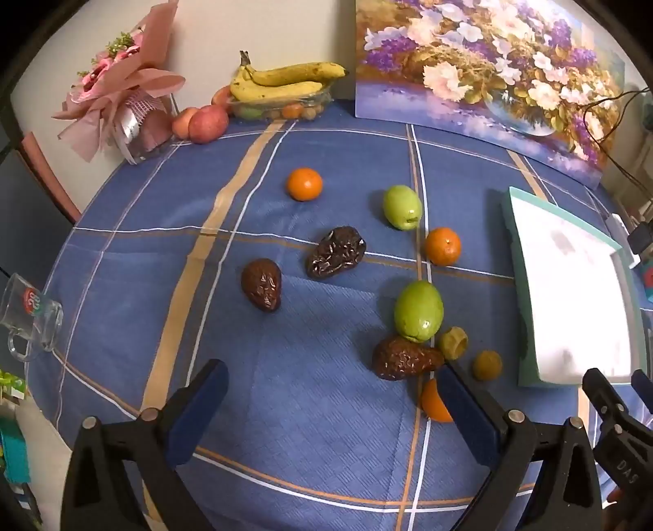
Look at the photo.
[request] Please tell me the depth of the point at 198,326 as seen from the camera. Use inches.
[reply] 8 inches.
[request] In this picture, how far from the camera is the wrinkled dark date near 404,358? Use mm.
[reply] 158 millimeters.
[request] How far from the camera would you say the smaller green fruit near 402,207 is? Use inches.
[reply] 9 inches.
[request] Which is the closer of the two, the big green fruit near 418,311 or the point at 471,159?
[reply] The big green fruit near 418,311.
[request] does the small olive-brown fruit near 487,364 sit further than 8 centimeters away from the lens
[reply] Yep.
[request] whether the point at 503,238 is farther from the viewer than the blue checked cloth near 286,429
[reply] Yep.
